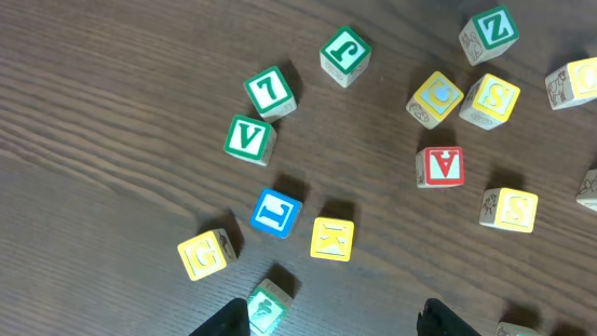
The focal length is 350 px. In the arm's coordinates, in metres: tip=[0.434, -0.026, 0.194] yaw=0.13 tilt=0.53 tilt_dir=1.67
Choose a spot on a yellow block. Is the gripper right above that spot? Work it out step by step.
Yellow block: pixel (333, 231)
Spot straight below the gripper: (325, 256)
Error right in the image: about 0.005 m
Error up in the image: about 0.018 m
Image right, in the arm's axes = (cos(yaw), sin(yaw)) = (cos(0.13), sin(0.13)) = (0.992, 0.130)
Image up, in the arm's axes = (-sin(yaw), cos(yaw)) = (-0.130, 0.992)
Move = error right * image right + error up * image up = 0.005 * (0.992, 0.130) + 0.018 * (-0.130, 0.992) = (0.003, 0.019) m
New position = tip + move = (0.434, -0.026) + (0.003, 0.019) = (0.437, -0.007) m
Distance to move = sqrt(0.003^2 + 0.019^2) = 0.019 m
Lined up (within 0.02 m)? 0.019 < 0.02, so yes
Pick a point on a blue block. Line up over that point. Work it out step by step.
Blue block: pixel (277, 210)
Spot straight below the gripper: (325, 256)
Error right in the image: about -0.037 m
Error up in the image: about 0.034 m
Image right, in the arm's axes = (cos(yaw), sin(yaw)) = (cos(0.13), sin(0.13)) = (0.992, 0.130)
Image up, in the arm's axes = (-sin(yaw), cos(yaw)) = (-0.130, 0.992)
Move = error right * image right + error up * image up = -0.037 * (0.992, 0.130) + 0.034 * (-0.130, 0.992) = (-0.041, 0.029) m
New position = tip + move = (0.434, -0.026) + (-0.041, 0.029) = (0.393, 0.003) m
Distance to move = sqrt((-0.041)^2 + 0.029^2) = 0.050 m
Lined up before moving (within 0.02 m)? 0.050 >= 0.02, so no
